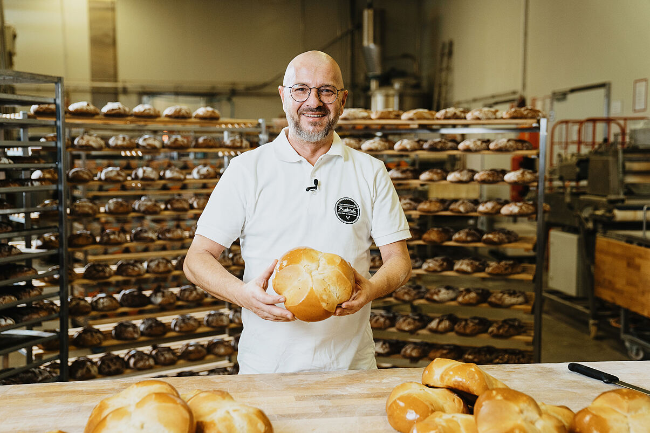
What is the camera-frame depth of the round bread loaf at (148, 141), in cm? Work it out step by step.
Edges: (136, 142), (163, 142)
Real size across the line of sight ≈ 19.1 cm
Size in the image = 163 - 136 = 27 px
Focal length ≈ 540 px
Depth = focal length · real size / size in the image = 540 · 19.1 / 27 = 382.0 cm
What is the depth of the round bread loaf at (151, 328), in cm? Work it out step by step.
Edges: (139, 328), (166, 328)
Real size across the line of sight ≈ 19.3 cm
Size in the image = 166 - 139 = 27 px
Depth = focal length · real size / size in the image = 540 · 19.3 / 27 = 386.0 cm
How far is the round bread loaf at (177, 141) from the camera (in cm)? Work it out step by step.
Edges: (164, 142), (191, 142)
Real size across the line of sight ≈ 20.2 cm
Size in the image = 191 - 164 = 27 px
Depth = focal length · real size / size in the image = 540 · 20.2 / 27 = 404.0 cm
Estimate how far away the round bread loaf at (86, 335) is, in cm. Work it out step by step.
Edges: (73, 337), (104, 337)
Real size across the line of sight ≈ 20.4 cm
Size in the image = 104 - 73 = 31 px
Depth = focal length · real size / size in the image = 540 · 20.4 / 31 = 355.4 cm
